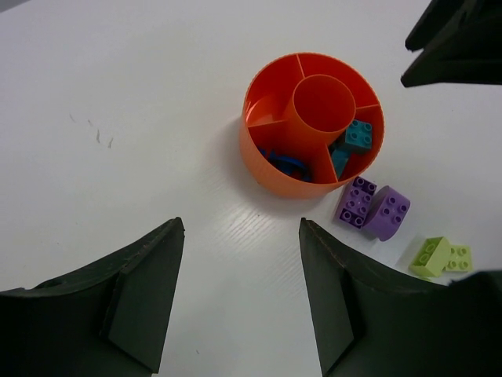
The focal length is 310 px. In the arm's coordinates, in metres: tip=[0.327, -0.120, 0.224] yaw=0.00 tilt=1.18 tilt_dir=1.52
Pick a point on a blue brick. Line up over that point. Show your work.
Blue brick: at (356, 139)
Where the gripper would land: (227, 260)
Error right in the image ≈ 0.131 m
Error up in the image ≈ 0.118 m
Image right, in the arm's axes = (cos(yaw), sin(yaw)) = (cos(0.00), sin(0.00)) = (1.000, 0.000)
Image up, in the arm's axes = (-sin(yaw), cos(yaw)) = (0.000, 1.000)
Move = error right · image right + error up · image up = 0.131 · (1.000, 0.000) + 0.118 · (0.000, 1.000) = (0.131, 0.118) m
Goal = tip + move = (0.327, -0.120) + (0.131, 0.118) = (0.458, -0.002) m
Length of the move = √(0.131² + 0.118²) = 0.176 m
Lined up before the move (within 0.02 m)? 0.176 ≥ 0.02, so no
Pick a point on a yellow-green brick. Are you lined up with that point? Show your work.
Yellow-green brick: at (431, 259)
Where the gripper would land: (227, 260)
Error right in the image ≈ 0.238 m
Error up in the image ≈ -0.002 m
Image right, in the arm's axes = (cos(yaw), sin(yaw)) = (cos(0.00), sin(0.00)) = (1.000, 0.000)
Image up, in the arm's axes = (-sin(yaw), cos(yaw)) = (0.000, 1.000)
Move = error right · image right + error up · image up = 0.238 · (1.000, 0.000) + (-0.002) · (0.000, 1.000) = (0.238, -0.002) m
Goal = tip + move = (0.327, -0.120) + (0.238, -0.002) = (0.565, -0.122) m
Length of the move = √(0.238² + (-0.002)²) = 0.238 m
Lined up (within 0.02 m)? 0.238 ≥ 0.02, so no
